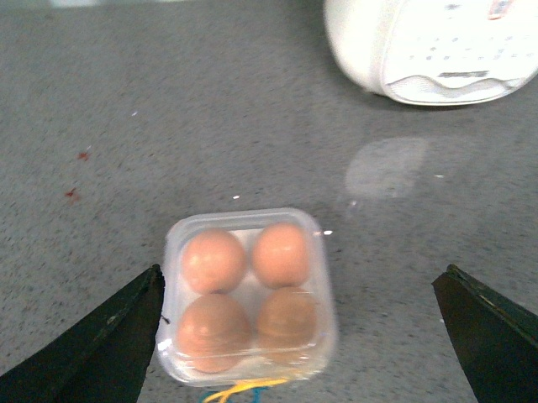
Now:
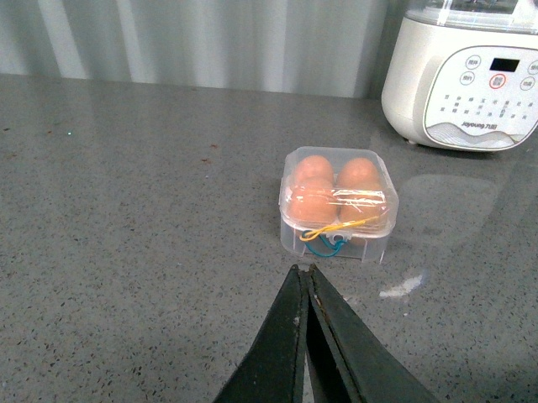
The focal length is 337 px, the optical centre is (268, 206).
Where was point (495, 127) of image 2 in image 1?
[485, 73]
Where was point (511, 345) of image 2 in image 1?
out of view
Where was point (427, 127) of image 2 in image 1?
[388, 83]
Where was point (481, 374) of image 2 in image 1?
out of view
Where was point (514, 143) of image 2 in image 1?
[510, 90]
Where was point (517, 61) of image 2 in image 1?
out of view
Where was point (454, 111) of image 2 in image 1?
[428, 58]
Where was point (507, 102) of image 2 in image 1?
[508, 37]
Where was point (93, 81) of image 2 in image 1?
out of view
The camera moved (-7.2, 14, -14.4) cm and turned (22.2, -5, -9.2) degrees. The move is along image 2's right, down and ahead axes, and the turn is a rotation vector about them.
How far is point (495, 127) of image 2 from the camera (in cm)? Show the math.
Match in image 1: (485, 73)
Lens distortion: small
Corrected for the turn = (485, 73) rotated by (-22.2, 5, 9.2) degrees = (524, 244)
Parallax in y = 244 - 127 = 117 px
Pixels from centre = 244 - 206 = 38 px
Depth = (focal length * move down - pixels from centre * move ahead) / parallax = (337 * 14 - 38 * (-14.4)) / 117 = (4718 - (-547.2)) / 117 = 5265.2 / 117 = 45.0 cm
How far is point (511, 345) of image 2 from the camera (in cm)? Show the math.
Match in image 1: out of view, so can't triangulate
Estimated depth: about 23.5 cm
